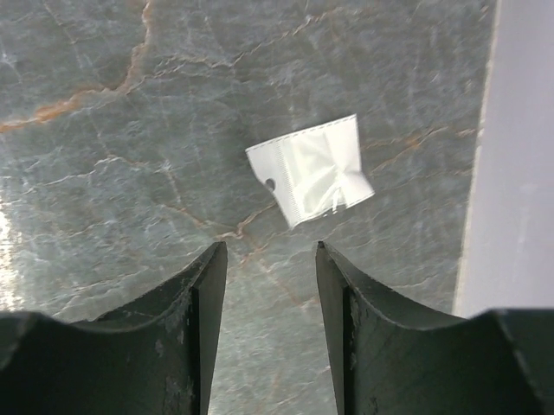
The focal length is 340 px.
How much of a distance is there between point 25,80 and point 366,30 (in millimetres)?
174

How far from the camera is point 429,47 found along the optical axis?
20.5cm

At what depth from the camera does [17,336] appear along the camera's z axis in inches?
1.29

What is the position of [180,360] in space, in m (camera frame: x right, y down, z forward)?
(-0.021, 0.034, 0.074)

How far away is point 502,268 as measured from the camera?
0.259 meters

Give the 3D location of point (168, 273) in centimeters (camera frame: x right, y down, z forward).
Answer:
(-5.9, 3.6, 18.6)

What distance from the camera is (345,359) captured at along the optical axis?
0.088 metres

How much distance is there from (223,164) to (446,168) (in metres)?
0.151

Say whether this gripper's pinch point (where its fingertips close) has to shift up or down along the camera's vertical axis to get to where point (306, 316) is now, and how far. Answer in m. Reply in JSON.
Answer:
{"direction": "down", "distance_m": 0.053}

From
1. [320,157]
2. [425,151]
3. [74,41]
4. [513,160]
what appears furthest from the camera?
[513,160]

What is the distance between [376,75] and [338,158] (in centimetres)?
5.4

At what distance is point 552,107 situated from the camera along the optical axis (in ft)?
0.788

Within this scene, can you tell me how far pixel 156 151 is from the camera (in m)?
0.171

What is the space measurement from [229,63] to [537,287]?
0.976ft

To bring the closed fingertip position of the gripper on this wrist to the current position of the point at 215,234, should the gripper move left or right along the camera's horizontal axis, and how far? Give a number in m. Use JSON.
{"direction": "left", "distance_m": 0.032}

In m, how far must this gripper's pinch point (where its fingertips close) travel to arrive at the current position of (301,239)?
0.060

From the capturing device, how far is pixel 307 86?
0.188 meters

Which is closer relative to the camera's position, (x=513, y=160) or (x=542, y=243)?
(x=513, y=160)

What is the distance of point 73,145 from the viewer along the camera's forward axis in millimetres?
160

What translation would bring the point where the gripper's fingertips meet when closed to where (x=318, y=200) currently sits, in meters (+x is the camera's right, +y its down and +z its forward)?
(0.027, -0.023, 0.050)

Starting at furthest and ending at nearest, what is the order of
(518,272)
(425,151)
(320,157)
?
1. (518,272)
2. (425,151)
3. (320,157)

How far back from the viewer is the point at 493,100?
0.228 m

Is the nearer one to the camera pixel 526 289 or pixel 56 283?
pixel 56 283

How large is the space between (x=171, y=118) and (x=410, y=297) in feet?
0.655

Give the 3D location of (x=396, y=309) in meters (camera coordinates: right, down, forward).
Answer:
(0.027, 0.023, 0.076)
